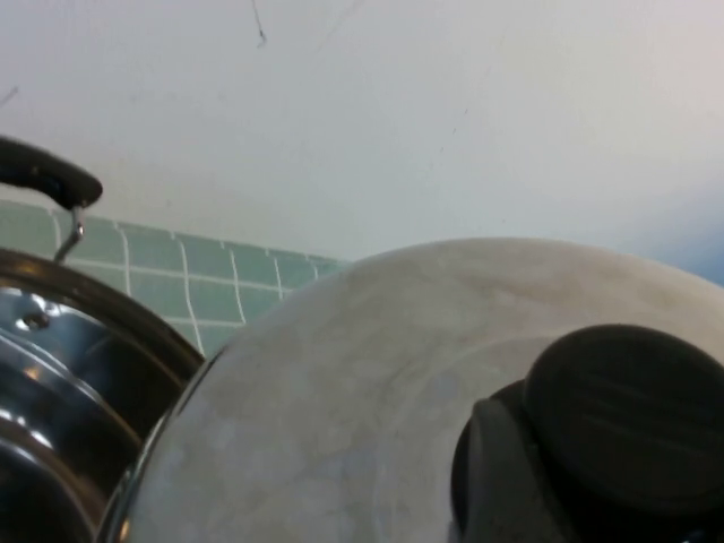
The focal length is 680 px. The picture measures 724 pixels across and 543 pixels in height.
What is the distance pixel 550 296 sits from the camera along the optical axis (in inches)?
6.59

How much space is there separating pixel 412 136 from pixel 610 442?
48.4 centimetres

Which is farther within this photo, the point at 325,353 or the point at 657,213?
the point at 657,213

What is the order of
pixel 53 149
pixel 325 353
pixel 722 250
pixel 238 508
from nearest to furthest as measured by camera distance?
pixel 238 508, pixel 325 353, pixel 53 149, pixel 722 250

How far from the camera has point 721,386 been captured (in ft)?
0.32

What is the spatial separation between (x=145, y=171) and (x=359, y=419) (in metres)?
0.39

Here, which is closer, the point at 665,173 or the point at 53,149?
the point at 53,149

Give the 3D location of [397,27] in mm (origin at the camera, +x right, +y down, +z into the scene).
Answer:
(27, -170, 459)

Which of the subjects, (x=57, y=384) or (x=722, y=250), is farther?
(x=722, y=250)

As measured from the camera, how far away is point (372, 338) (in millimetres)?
155

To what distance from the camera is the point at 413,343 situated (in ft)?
0.51

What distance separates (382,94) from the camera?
0.51 meters

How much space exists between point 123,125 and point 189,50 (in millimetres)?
68

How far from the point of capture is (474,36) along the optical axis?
0.49 m

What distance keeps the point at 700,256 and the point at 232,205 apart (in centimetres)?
72.1

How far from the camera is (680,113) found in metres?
0.67

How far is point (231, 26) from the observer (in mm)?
412

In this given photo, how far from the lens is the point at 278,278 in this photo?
2.140ft

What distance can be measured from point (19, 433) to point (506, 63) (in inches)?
16.36

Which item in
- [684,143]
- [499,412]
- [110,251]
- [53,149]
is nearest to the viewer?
[499,412]

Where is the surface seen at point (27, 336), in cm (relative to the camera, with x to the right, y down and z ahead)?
(-15.0, 2.5, 31.4)

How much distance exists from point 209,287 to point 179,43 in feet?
0.77

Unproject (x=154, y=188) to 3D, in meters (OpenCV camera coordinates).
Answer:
(-0.147, -0.067, 0.497)
